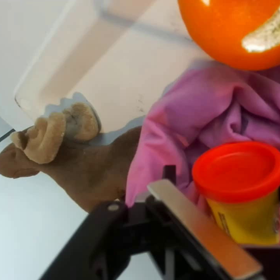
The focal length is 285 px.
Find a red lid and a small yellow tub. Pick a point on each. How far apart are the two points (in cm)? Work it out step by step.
Red lid: pixel (238, 171), depth ≈ 14.4 cm
Small yellow tub: pixel (245, 221), depth ≈ 13.9 cm
Gap in the image plane ≈ 2.4 cm
Depth gap = 14.4 - 13.9 = 0.5 cm
Total distance = sqrt(gap in the image plane^2 + depth gap^2) = sqrt(2.4^2 + 0.5^2) = 2.5 cm
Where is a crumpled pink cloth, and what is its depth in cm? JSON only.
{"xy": [277, 101], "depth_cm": 16.3}
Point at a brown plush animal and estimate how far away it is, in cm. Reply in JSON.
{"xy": [94, 171], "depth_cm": 24.0}
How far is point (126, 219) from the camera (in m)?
0.106
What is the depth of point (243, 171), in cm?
14.3
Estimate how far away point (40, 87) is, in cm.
27.1
